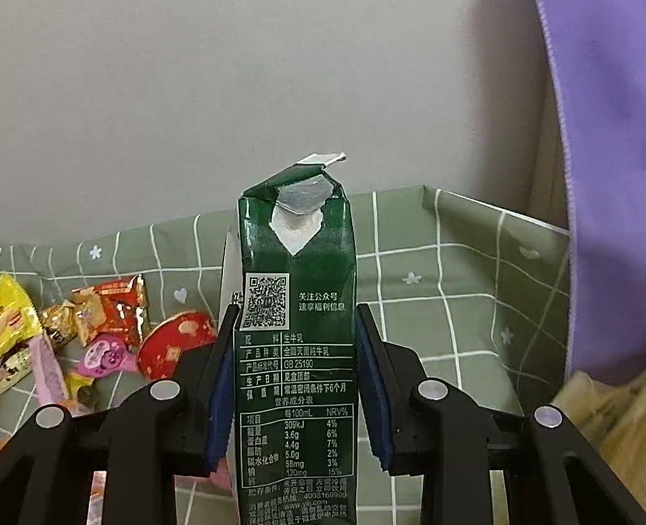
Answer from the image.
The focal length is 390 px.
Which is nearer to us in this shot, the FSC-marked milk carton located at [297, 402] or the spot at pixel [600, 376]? FSC-marked milk carton located at [297, 402]
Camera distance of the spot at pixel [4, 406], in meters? 0.278
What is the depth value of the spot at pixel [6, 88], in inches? 9.3
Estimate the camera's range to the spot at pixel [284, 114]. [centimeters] 25.2
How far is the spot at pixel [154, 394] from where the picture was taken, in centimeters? 7.9
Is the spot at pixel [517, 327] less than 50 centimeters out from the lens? yes
